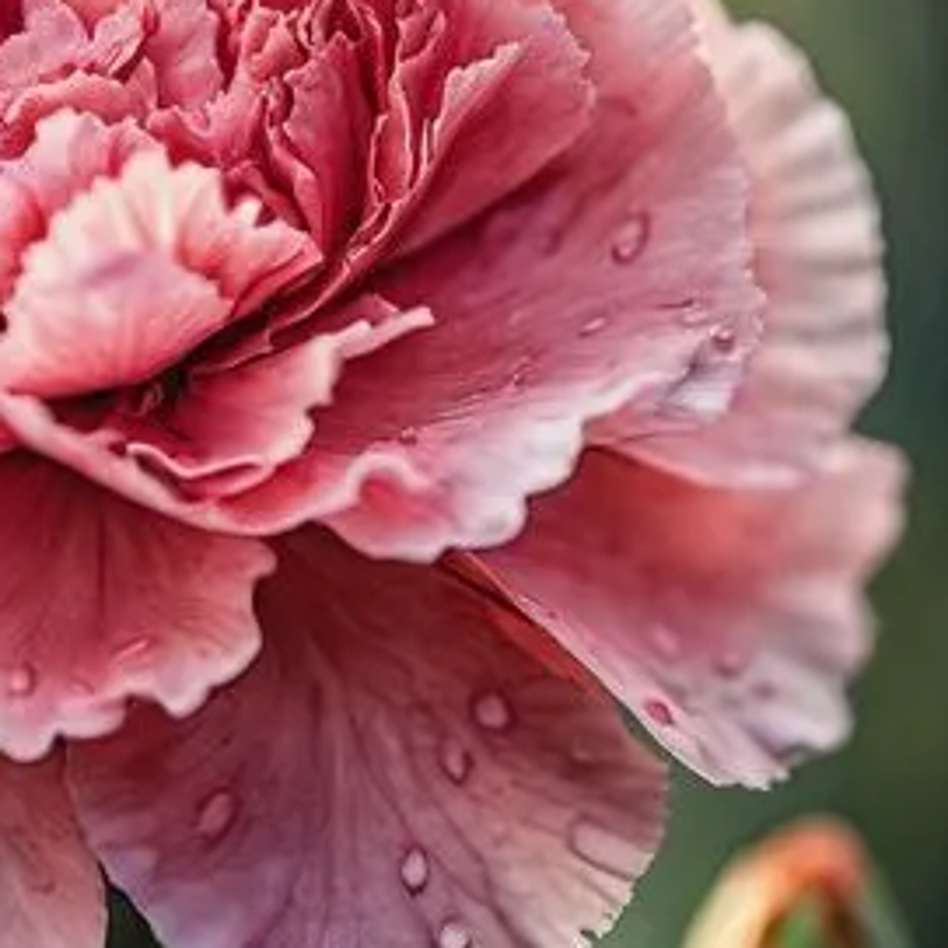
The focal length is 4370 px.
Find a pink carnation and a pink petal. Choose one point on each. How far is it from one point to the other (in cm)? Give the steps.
Pink carnation: at (85, 397), depth ≈ 19.0 cm
Pink petal: at (372, 813), depth ≈ 18.9 cm
Difference across the image ≈ 2.2 cm
Depth difference = 19.0 − 18.9 = 0.1 cm
Total distance = √(difference across the image² + depth difference²) = √(2.2² + 0.1²) = 2.2 cm
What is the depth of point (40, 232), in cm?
18.5
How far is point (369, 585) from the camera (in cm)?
19.4
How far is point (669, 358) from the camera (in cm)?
18.5
